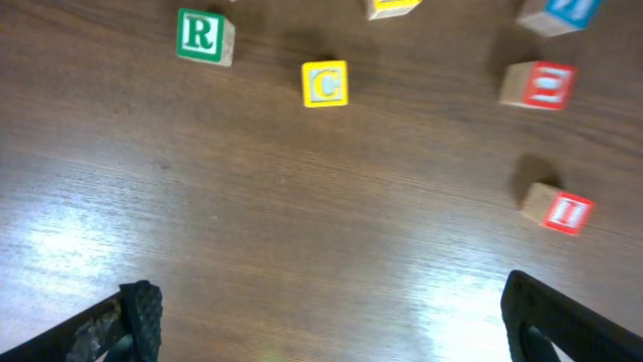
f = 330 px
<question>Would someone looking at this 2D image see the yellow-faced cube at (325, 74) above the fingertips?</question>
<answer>yes</answer>
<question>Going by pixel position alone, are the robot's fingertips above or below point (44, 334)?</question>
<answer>above</answer>
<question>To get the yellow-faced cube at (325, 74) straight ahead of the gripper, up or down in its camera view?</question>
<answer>up</answer>
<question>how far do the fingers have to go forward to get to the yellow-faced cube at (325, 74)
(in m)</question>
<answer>0.161 m</answer>
